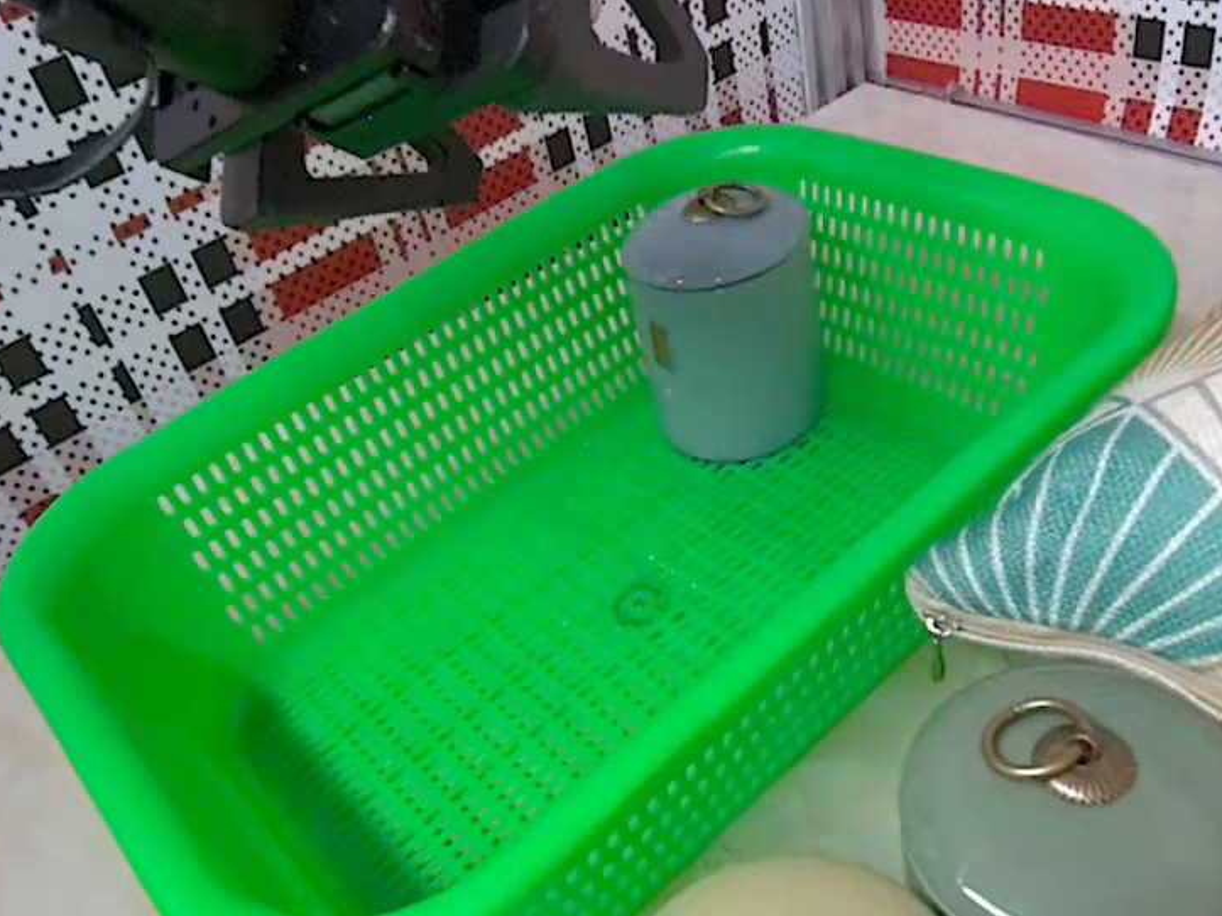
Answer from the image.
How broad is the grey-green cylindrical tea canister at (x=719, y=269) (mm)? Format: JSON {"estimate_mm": 75}
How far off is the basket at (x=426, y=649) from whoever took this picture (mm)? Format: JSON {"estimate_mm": 459}
